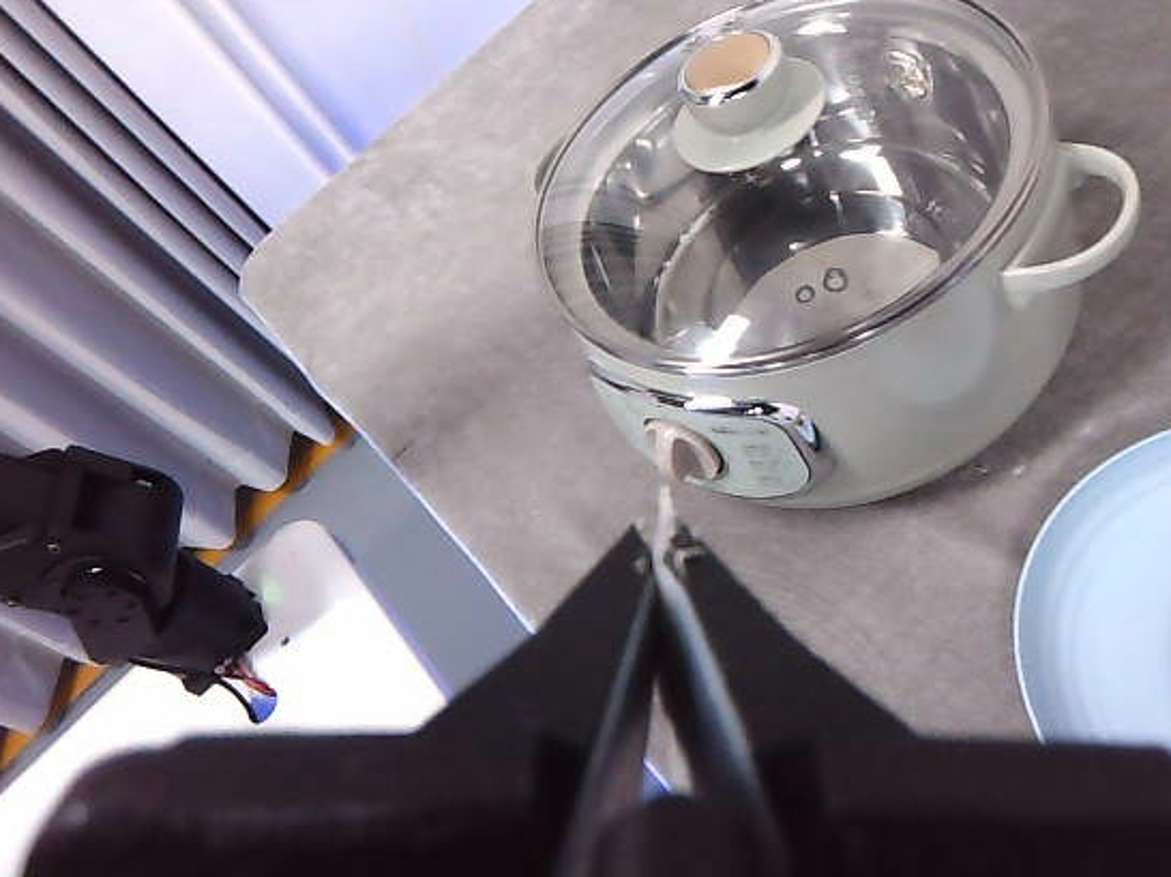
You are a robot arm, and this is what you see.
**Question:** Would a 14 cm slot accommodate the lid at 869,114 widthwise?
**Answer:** no

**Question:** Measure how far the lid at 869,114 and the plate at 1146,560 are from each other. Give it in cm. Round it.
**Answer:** 25

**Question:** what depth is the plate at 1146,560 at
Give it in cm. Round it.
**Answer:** 40

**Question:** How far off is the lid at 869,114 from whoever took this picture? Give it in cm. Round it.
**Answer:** 51

